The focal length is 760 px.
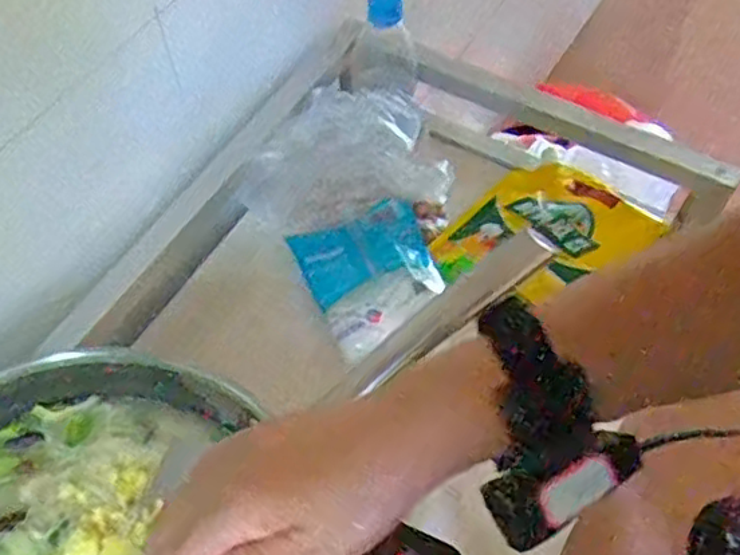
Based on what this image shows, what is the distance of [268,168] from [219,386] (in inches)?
10.17

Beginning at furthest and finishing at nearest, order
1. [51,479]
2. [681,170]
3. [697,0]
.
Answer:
[681,170], [697,0], [51,479]

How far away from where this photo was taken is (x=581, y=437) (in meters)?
0.340

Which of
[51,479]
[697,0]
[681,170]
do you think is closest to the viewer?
[51,479]

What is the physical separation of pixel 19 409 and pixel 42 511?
0.075 meters

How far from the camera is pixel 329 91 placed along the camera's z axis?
691 millimetres

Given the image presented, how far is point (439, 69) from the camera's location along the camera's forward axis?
0.729 metres

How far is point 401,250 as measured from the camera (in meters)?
0.680

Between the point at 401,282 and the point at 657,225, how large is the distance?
251 mm

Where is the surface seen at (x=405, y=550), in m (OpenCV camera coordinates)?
(0.025, 0.189, 0.529)

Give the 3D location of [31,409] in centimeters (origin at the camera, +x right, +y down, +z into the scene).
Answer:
(-23.4, 9.1, 52.8)

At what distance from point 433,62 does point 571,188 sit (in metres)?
0.179

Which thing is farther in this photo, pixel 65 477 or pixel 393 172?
pixel 393 172

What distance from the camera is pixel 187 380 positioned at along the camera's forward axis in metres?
0.507

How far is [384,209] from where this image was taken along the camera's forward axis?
2.308 ft

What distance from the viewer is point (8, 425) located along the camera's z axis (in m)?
0.522

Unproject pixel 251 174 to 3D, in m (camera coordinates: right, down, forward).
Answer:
(-0.108, -0.093, 0.695)

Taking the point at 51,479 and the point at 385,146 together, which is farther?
the point at 385,146

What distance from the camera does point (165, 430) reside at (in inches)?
20.61

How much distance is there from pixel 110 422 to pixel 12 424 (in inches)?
2.57

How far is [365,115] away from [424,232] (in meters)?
0.128

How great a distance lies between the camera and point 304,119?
0.686 m

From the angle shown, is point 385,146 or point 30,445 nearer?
point 30,445
